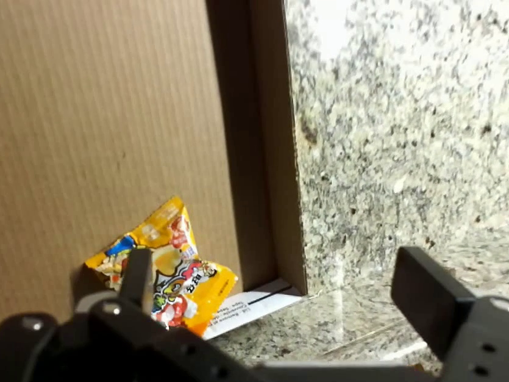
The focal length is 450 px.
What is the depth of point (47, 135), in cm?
30.6
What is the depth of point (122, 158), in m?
0.330
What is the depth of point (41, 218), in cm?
31.8
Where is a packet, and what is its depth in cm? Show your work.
Location: (194, 282)
Opposite edges: (132, 230), (204, 330)
Size in the image = √((204 - 132)² + (330 - 230)²) = 123 px
Real size ≈ 9.5 cm
Distance = focal length × real size / size in the image = 450 × 9.5 / 123 = 34.8 cm
